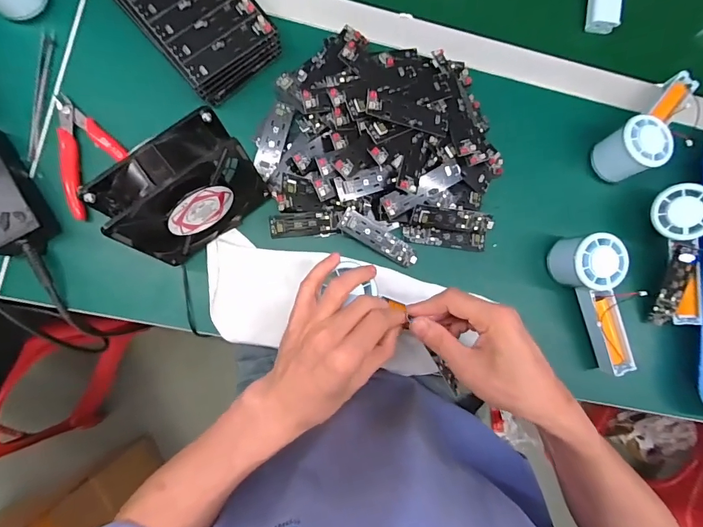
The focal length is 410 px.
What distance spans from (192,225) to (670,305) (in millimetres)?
499

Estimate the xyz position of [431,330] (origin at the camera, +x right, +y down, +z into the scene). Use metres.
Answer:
(0.069, 0.057, 0.343)

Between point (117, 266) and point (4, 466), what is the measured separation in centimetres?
124.3

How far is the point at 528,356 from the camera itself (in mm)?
311

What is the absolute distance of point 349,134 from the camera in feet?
1.30

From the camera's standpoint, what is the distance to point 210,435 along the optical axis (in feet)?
1.13

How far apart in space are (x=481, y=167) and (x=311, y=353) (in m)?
0.27

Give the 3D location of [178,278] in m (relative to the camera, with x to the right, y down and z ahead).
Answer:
(-0.172, 0.015, 0.421)

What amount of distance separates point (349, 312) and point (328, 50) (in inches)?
11.15

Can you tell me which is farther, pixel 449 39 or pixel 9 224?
pixel 449 39

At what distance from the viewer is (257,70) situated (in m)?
0.44

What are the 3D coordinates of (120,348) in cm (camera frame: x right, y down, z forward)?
(-57.6, 21.4, 106.3)

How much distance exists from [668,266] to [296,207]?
408 millimetres

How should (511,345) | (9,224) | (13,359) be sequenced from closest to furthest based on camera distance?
(511,345), (9,224), (13,359)

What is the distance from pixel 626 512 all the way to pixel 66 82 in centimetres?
66.4

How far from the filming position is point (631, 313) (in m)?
0.45

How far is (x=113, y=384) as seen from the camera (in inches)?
42.34

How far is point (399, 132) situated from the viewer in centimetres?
39.1

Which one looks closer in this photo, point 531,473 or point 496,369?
point 496,369

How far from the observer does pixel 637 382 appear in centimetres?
46.2

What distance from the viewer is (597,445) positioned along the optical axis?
0.32 m

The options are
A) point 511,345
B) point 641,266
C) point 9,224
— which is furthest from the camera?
point 641,266

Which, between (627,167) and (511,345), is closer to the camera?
(511,345)
